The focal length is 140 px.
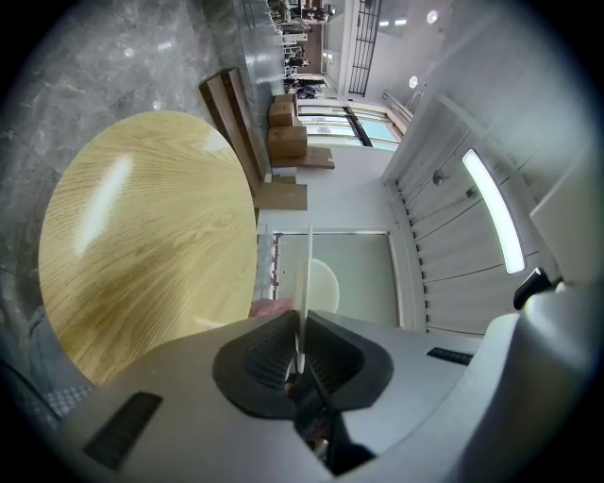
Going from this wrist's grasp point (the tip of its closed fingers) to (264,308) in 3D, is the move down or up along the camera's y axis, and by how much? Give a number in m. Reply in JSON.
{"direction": "down", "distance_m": 0.704}

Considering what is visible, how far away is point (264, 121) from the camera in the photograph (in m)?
1.889

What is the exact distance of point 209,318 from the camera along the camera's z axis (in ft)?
0.842

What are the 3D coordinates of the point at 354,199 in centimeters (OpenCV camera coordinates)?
(101.4, -78.7, 248.3)

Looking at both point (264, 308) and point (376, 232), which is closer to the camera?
point (264, 308)

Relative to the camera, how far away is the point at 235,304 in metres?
0.386

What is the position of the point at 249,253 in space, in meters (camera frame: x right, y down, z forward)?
(-0.184, 0.042, 0.510)

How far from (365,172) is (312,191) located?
1.293 meters

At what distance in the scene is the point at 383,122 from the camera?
401.5 centimetres

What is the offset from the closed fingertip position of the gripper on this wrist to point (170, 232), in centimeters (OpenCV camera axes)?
(-19.8, -6.7, 5.8)

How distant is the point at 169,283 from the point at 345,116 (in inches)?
249.06

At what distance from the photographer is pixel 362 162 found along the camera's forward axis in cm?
279.9

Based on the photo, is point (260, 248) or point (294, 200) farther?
point (294, 200)

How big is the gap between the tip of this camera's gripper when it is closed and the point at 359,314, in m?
2.361

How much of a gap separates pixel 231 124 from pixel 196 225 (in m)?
1.806

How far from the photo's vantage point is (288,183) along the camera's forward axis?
8.433 ft

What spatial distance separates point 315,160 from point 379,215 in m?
1.575

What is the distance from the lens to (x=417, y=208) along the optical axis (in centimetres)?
196.6

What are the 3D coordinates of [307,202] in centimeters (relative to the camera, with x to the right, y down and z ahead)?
(13.7, -70.3, 246.8)

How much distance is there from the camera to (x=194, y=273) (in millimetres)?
224

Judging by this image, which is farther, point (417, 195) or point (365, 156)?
point (365, 156)

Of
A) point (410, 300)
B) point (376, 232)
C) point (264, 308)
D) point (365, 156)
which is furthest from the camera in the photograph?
point (365, 156)

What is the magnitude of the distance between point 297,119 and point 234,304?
3.394m

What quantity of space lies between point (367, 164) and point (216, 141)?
340.2cm

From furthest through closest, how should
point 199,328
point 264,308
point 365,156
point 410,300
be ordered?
point 365,156 > point 410,300 > point 264,308 > point 199,328

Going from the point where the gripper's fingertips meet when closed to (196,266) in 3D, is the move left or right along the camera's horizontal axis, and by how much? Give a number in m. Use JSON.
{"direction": "left", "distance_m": 0.198}

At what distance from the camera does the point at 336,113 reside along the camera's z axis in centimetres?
404.4
